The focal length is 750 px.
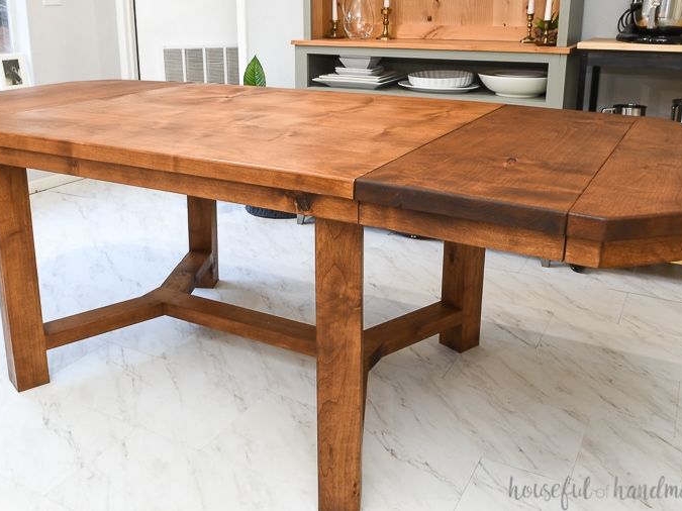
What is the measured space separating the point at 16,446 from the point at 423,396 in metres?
1.13

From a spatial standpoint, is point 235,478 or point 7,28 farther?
point 7,28

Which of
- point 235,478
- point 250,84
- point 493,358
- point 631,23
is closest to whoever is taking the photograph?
point 235,478

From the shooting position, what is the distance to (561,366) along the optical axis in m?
2.39

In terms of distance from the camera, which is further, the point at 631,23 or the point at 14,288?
the point at 631,23

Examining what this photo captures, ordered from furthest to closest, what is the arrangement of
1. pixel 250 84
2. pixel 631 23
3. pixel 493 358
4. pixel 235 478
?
pixel 250 84 → pixel 631 23 → pixel 493 358 → pixel 235 478

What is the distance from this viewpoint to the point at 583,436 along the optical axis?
2010 mm

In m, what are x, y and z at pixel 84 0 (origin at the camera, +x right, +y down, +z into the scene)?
(-1.57, -1.56, 4.51)

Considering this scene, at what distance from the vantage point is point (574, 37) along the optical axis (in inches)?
128

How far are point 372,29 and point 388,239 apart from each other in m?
1.05

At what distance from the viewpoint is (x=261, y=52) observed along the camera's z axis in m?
4.16

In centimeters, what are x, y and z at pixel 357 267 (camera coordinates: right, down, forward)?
(3, 2, 154)

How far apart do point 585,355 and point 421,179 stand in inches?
53.6

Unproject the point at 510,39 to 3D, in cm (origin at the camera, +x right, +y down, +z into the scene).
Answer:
(79, -100, 352)

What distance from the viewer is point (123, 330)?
262 centimetres

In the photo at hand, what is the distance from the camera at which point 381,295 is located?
2.93m

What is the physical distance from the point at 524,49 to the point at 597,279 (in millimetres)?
988

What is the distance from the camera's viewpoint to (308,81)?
363 cm

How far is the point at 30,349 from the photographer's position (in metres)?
2.19

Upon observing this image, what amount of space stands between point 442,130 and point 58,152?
0.91m

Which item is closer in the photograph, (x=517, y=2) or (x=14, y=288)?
(x=14, y=288)

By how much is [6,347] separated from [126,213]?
184 cm

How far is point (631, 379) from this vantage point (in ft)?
7.59
